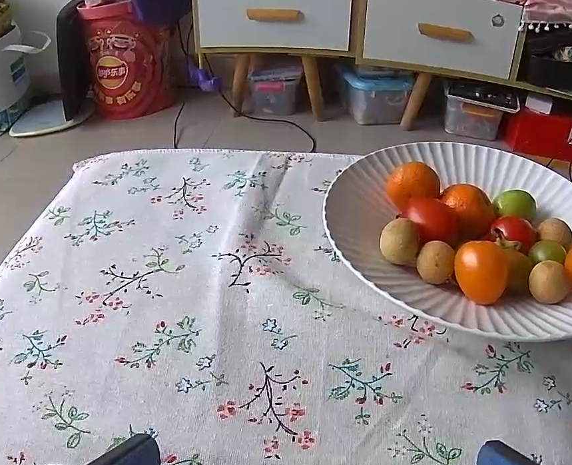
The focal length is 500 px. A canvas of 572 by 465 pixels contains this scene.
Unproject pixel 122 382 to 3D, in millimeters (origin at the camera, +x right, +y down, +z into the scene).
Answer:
(-94, 82, 262)

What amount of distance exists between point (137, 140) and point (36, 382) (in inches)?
41.37

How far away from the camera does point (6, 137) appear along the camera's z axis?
1.348 m

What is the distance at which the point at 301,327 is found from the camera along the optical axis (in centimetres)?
29.1

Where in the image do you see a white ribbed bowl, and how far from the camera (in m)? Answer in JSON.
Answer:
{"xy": [367, 244], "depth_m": 0.311}

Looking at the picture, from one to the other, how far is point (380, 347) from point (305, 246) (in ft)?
0.343

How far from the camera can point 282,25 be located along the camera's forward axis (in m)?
1.115

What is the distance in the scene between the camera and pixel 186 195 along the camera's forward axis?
41.1cm

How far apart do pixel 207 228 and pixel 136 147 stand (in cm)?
91.7

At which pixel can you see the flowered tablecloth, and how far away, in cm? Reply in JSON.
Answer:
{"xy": [200, 338], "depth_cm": 28.6}

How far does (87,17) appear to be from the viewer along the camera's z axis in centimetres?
117.3

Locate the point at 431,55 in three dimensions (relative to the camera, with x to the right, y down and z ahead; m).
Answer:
(0.334, -0.435, 1.105)

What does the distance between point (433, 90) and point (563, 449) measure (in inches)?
45.26

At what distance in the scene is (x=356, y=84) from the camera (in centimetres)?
122.2

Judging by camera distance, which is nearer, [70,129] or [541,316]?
[541,316]

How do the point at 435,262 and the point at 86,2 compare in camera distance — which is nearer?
the point at 435,262

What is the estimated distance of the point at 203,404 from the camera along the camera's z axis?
0.821 ft

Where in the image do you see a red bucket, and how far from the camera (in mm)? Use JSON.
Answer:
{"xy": [128, 61], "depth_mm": 1254}

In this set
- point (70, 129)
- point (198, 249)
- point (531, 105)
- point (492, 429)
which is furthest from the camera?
point (70, 129)

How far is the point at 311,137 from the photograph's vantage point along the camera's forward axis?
1219mm
